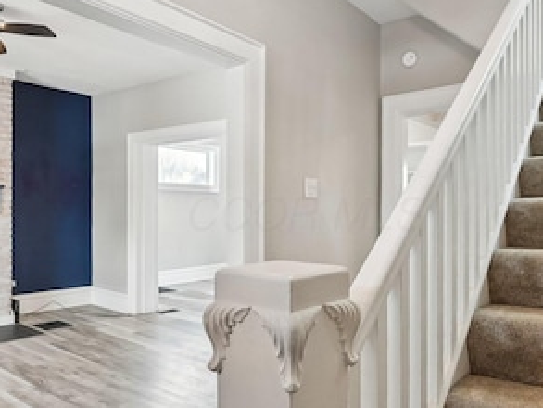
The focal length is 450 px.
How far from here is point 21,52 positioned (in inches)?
171

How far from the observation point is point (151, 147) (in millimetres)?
5329

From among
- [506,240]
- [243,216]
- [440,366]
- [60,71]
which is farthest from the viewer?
[60,71]

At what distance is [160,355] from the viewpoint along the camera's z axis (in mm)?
3798

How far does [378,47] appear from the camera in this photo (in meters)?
3.43

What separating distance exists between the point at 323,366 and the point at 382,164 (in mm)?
2842

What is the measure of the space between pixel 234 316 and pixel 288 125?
199 centimetres

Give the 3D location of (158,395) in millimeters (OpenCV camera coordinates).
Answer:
(-707, 1237, 2948)

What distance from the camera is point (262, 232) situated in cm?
242

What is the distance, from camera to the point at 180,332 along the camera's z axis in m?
4.46

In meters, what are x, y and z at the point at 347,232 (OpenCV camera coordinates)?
(0.56, 0.21, 3.16)

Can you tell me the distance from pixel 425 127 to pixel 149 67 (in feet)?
12.8

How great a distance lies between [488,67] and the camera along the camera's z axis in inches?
60.9

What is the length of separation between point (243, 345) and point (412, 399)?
62 centimetres

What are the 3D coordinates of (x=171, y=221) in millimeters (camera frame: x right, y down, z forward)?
(-1522, 288, 7242)

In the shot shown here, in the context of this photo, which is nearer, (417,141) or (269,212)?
(269,212)

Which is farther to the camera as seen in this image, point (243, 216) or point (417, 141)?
point (417, 141)

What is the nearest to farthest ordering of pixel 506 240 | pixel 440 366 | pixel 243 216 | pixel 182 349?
1. pixel 440 366
2. pixel 506 240
3. pixel 243 216
4. pixel 182 349

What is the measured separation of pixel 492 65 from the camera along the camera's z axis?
5.16 feet

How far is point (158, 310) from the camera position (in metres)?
5.38

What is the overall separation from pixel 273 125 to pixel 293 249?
731mm

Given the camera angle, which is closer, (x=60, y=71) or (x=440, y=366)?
(x=440, y=366)

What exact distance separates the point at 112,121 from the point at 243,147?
3.72 m
